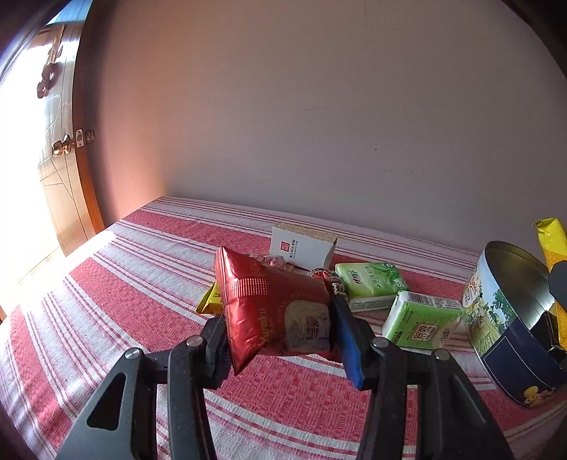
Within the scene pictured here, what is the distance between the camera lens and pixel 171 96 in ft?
1.18

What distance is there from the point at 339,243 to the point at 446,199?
0.21 metres

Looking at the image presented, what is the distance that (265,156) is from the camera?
0.37 meters

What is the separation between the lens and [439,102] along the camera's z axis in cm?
22.4

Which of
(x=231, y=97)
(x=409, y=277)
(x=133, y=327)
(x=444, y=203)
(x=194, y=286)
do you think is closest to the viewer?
(x=133, y=327)

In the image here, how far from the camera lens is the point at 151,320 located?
0.18 meters

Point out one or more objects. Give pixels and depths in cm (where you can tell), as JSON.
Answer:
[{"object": "cloth", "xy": [141, 293], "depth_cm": 20.8}, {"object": "yellow packet", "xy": [210, 300], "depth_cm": 18.9}, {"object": "white box", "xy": [304, 247], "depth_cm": 25.1}, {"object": "red snack packet", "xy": [273, 311], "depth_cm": 7.8}, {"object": "wooden door", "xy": [67, 176]}]

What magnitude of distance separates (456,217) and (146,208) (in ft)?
2.09

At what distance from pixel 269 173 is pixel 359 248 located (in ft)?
0.69

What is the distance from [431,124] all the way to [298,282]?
0.34m

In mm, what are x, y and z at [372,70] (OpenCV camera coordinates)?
(136, -269, 240)

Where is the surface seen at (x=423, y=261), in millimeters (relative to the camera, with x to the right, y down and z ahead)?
(211, 30, 284)

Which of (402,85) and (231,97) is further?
(231,97)

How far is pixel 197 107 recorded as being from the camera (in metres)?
0.36

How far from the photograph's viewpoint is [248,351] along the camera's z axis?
0.226 feet

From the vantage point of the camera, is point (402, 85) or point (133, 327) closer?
point (133, 327)

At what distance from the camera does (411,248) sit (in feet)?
1.03

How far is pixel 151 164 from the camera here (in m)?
0.47
